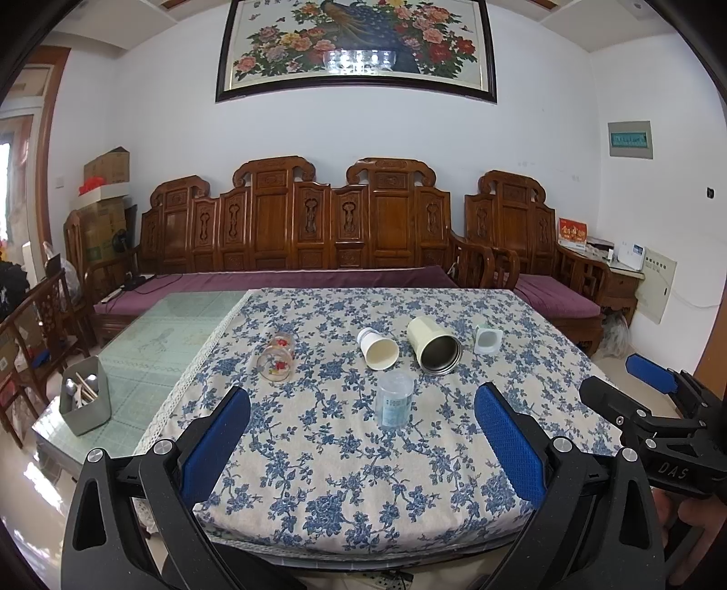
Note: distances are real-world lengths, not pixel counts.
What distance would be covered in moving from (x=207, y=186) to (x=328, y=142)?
822mm

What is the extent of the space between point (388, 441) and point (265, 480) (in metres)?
0.191

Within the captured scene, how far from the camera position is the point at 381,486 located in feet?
1.036

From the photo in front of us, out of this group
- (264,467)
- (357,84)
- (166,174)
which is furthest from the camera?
(166,174)

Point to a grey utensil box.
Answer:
(86, 401)

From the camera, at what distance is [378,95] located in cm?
132.4

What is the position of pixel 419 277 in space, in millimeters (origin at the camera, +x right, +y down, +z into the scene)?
(296, -165, 1436)

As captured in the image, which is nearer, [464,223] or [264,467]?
[264,467]

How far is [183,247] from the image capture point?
1.541 m

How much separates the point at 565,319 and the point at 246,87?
7.352 ft

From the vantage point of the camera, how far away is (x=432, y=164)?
1.491 m

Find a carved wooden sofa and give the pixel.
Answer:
[317, 236]

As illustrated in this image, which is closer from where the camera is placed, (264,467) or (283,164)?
(264,467)

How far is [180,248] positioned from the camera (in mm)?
1540

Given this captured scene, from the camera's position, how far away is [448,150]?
1456 mm

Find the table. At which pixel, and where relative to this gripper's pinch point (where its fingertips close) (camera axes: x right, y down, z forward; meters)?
(345, 476), offset (-0.024, 0.194, 0.201)

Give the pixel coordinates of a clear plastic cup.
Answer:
(394, 400)

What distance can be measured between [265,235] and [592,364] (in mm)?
1656

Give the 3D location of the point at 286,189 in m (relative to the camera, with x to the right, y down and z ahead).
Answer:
(-0.452, -0.700, 1.491)

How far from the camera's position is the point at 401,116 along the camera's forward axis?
1.378m

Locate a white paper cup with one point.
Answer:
(379,349)

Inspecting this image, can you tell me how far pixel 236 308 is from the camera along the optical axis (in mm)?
800

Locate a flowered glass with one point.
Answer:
(276, 358)
